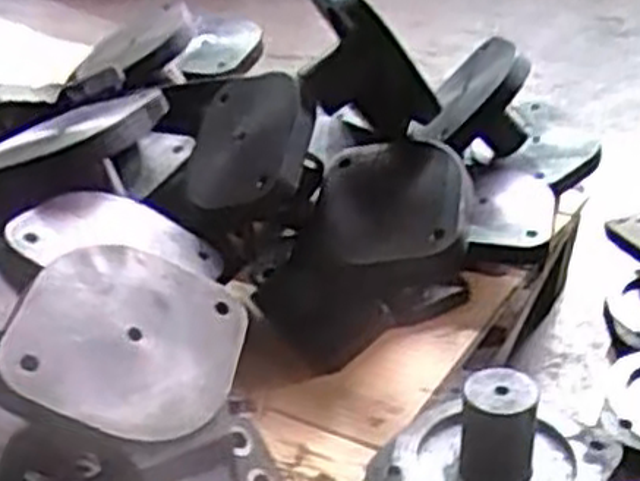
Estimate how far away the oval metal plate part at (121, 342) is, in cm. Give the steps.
Opposite edges: (21, 299), (232, 385)
Physical span ~ 14.5 cm
Span in pixels = sqrt((232 - 21)**2 + (385 - 299)**2) = 228 px
Focal length ~ 990 px
Depth = focal length * physical span / span in pixels = 990 * 14.5 / 228 = 63.0 cm
